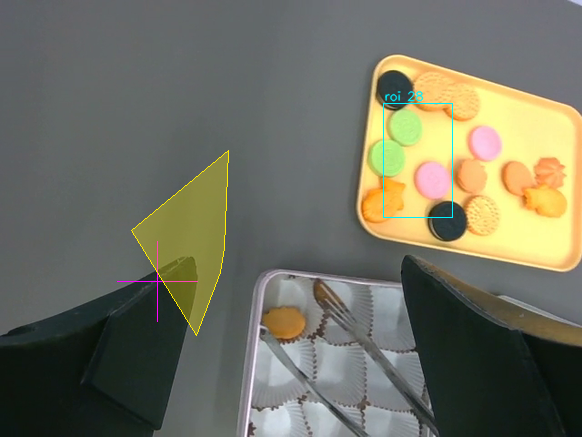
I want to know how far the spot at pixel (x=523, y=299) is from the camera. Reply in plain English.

About 0.431m.

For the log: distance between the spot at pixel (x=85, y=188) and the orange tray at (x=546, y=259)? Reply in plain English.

It's about 0.534m.

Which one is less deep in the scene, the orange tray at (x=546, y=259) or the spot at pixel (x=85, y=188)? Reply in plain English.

Closer: the spot at pixel (x=85, y=188)

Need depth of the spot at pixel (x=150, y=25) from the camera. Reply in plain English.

I'd say 0.373m.

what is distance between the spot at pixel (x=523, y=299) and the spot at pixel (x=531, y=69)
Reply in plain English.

approx 0.305m

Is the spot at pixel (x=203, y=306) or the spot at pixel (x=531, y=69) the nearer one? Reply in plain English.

The spot at pixel (x=203, y=306).

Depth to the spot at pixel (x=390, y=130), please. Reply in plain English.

About 0.410m from the camera.

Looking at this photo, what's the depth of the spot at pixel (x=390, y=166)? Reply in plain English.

Its depth is about 0.403m.

